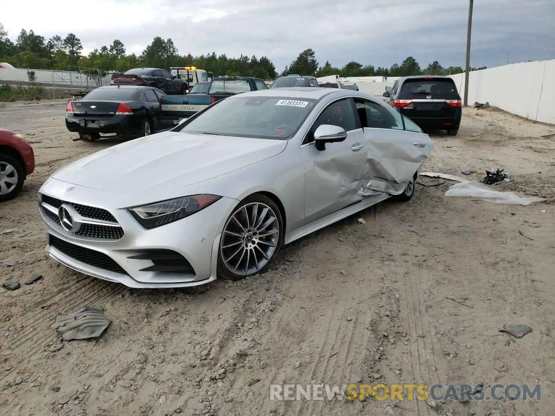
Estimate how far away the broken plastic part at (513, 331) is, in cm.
319.9
